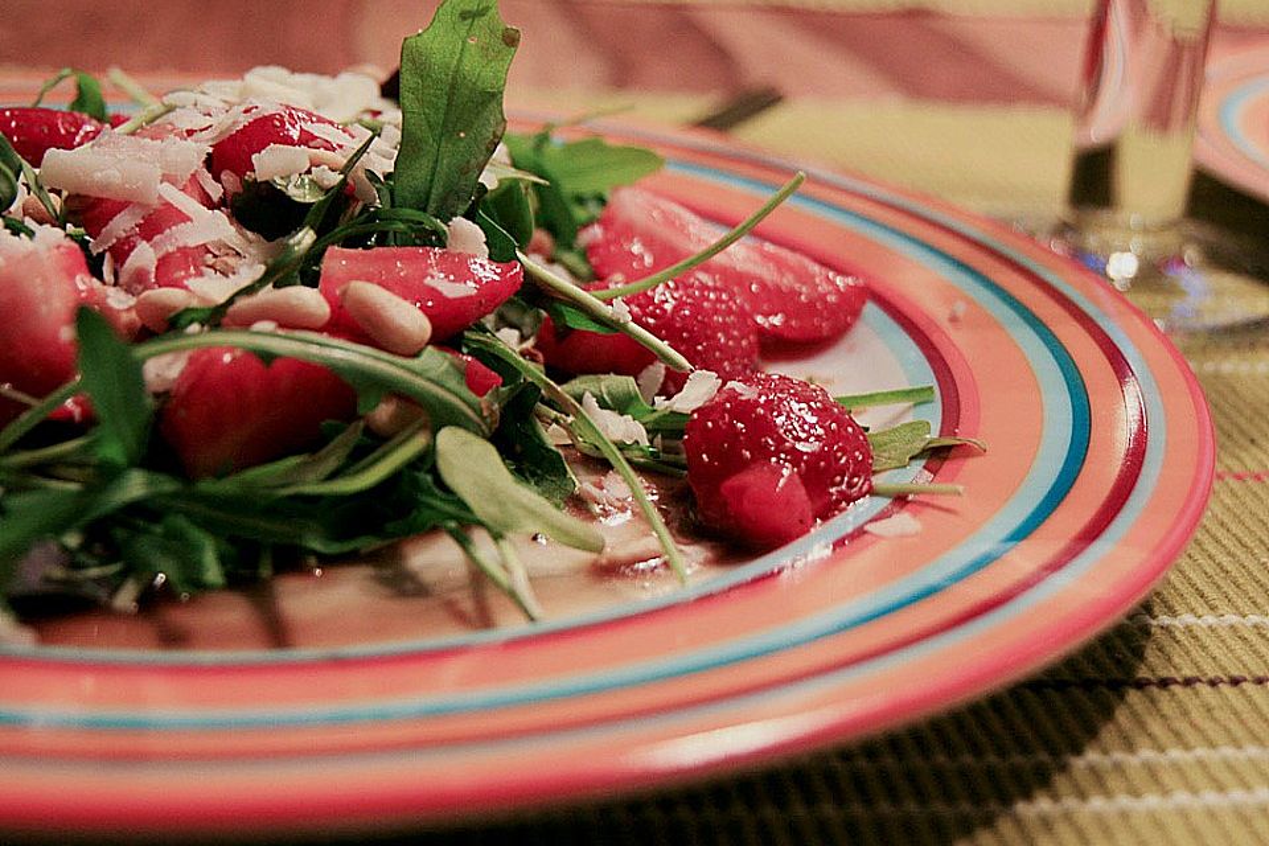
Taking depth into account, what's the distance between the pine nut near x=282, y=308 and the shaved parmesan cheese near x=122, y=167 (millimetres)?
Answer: 40
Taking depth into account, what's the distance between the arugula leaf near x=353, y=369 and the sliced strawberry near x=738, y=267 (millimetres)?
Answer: 109
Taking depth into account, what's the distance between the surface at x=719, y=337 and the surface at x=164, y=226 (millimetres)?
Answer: 88
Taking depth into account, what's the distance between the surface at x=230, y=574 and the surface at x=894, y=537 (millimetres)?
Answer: 83
